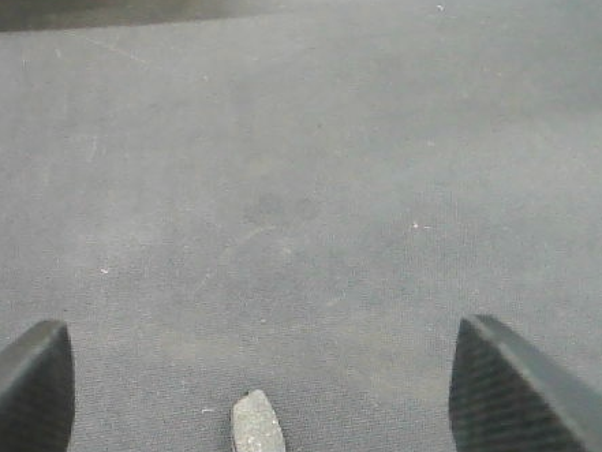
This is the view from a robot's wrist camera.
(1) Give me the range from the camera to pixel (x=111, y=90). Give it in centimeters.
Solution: Roughly 75.3 centimeters
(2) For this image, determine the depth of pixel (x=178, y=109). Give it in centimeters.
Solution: Roughly 72.7 centimeters
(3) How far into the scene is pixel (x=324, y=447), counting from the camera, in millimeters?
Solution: Roughly 456 millimeters
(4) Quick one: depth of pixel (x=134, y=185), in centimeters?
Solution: Roughly 63.9 centimeters
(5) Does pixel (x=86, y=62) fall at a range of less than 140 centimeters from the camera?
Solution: Yes
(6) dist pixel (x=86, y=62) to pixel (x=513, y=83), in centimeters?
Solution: Roughly 49.7 centimeters
